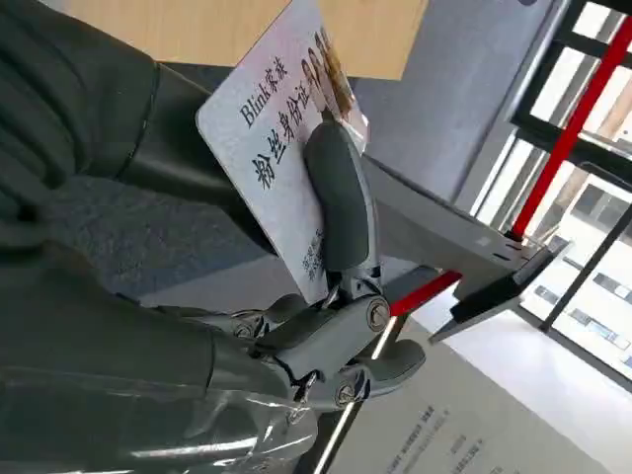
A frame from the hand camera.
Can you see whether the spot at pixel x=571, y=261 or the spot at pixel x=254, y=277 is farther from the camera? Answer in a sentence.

Between the spot at pixel x=571, y=261 and the spot at pixel x=254, y=277, the greater distance from the camera belongs to the spot at pixel x=571, y=261.

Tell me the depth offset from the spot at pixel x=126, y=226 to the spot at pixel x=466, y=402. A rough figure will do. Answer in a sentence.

From the viewpoint, the spot at pixel x=466, y=402 is farther than the spot at pixel x=126, y=226 by approximately 158 centimetres.

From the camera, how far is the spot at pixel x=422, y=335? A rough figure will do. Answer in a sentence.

The range from the camera to the spot at pixel x=422, y=335 is 321 centimetres.

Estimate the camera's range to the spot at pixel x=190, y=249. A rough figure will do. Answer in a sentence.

The spot at pixel x=190, y=249 is at a depth of 164 centimetres.

